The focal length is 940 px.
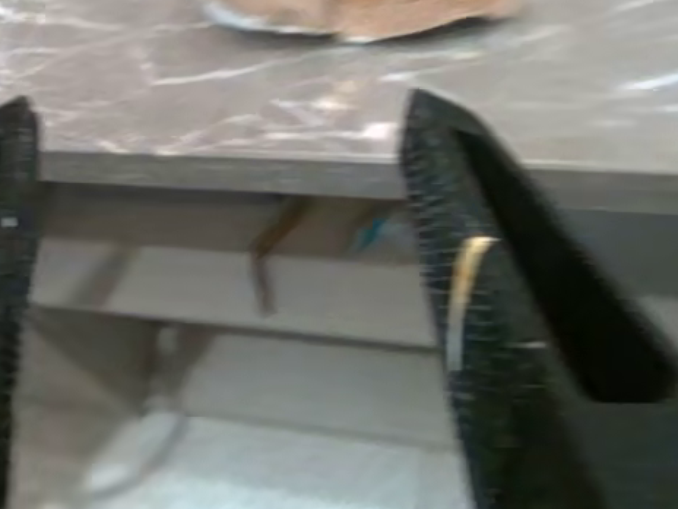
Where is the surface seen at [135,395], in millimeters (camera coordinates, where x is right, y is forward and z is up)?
(-259, 1196, -179)

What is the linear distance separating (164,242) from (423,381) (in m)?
0.441

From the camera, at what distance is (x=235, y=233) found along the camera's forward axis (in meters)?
0.877

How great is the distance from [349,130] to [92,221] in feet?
1.727

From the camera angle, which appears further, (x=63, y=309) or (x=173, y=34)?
(x=63, y=309)

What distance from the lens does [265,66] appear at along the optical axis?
460 mm

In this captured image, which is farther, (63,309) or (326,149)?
(63,309)

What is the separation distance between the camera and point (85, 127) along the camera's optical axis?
46.0cm

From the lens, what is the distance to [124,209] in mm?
878

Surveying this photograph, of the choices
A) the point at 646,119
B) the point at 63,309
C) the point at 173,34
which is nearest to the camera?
the point at 646,119

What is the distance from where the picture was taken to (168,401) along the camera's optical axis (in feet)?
4.109

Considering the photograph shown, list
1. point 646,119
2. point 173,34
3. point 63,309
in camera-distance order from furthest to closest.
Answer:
1. point 63,309
2. point 173,34
3. point 646,119

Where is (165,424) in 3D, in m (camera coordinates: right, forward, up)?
(-0.229, 1.247, -0.222)

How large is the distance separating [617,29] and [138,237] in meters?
0.556

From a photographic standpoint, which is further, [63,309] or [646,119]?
[63,309]

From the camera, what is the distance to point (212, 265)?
34.40 inches

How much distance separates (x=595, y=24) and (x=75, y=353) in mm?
709

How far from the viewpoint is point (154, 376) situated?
1.259 m

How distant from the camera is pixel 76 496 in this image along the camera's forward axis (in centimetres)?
124.0

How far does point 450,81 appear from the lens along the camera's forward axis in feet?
1.451

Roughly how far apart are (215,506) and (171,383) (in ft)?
0.534

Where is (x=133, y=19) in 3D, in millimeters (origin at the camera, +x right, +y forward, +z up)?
(-108, 485, 124)

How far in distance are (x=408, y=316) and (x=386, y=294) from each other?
0.027 metres
